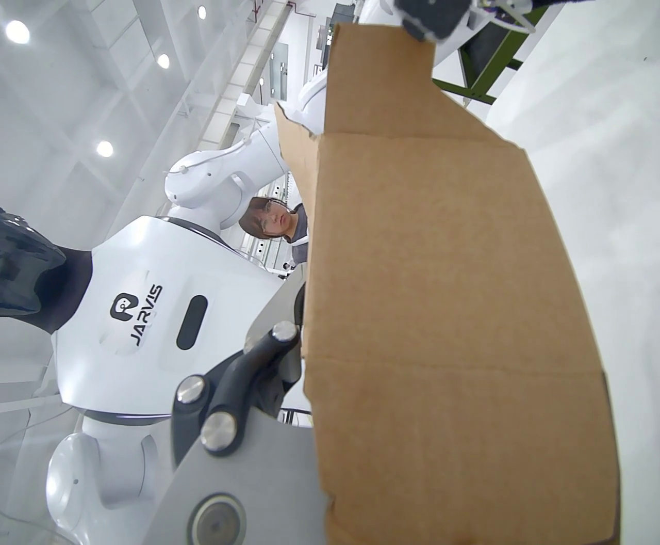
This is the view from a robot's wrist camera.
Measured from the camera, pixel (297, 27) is 5370mm away.
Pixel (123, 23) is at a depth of 3326mm.
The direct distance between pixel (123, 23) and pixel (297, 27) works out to 3612mm.
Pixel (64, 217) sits 3347mm from the camera.
